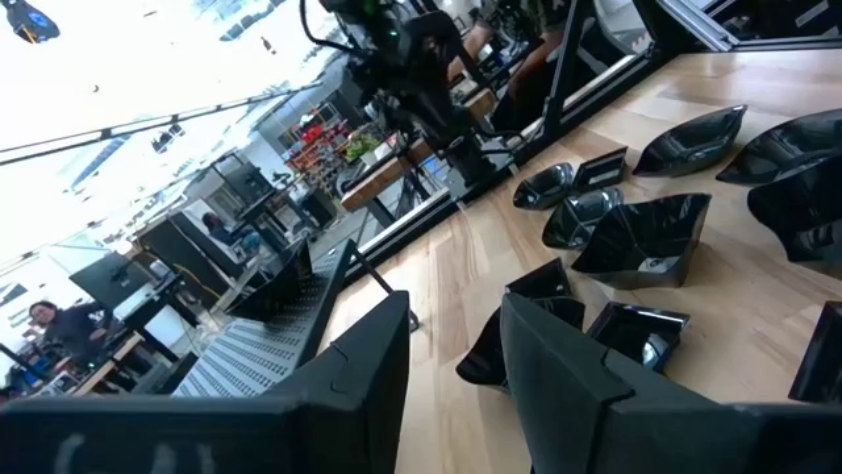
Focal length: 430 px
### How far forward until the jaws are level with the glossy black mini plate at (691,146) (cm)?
31.4 centimetres.

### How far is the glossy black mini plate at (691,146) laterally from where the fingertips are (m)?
Probably 0.243 metres right.

